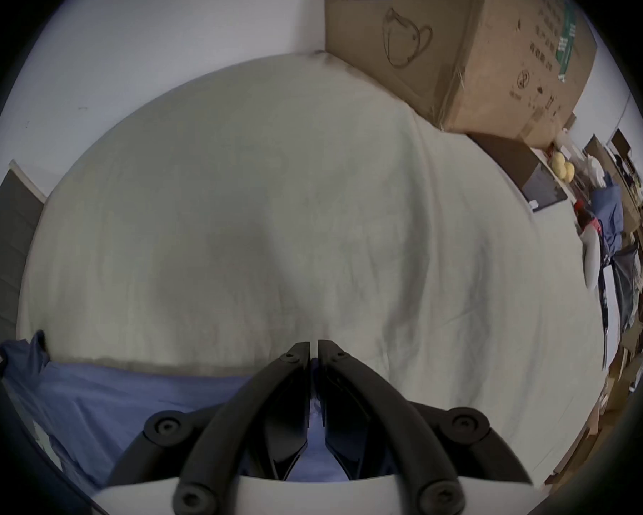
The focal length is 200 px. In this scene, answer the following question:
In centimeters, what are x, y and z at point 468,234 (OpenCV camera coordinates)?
(13.5, -2.1, 15.5)

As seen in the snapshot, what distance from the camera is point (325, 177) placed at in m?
0.177

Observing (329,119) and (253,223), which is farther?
(329,119)

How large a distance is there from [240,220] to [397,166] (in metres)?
0.160

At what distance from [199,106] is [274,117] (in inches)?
7.63

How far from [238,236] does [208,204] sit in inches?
2.01

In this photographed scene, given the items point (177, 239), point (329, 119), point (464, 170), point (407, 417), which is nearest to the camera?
point (407, 417)

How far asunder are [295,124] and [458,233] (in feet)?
0.720

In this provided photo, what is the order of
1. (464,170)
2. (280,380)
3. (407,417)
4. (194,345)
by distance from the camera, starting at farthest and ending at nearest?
(464,170), (194,345), (280,380), (407,417)

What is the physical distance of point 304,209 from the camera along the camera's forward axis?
6.39 inches

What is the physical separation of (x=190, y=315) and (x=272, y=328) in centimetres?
6.5

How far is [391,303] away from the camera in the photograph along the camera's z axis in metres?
0.133

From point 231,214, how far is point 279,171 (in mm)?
61

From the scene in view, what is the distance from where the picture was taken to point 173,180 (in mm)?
181

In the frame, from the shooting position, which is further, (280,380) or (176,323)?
(176,323)

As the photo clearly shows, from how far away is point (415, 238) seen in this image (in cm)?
15.3

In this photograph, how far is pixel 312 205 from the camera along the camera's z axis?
16.4 centimetres

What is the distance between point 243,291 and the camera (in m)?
0.136

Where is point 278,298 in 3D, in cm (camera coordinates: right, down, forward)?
(-2.9, 2.8, 13.5)

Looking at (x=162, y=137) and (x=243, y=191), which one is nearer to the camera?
(x=243, y=191)

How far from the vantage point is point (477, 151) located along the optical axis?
0.214m

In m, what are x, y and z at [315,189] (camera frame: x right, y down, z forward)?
(-0.005, -0.060, 0.171)

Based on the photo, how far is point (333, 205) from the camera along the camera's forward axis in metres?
0.164
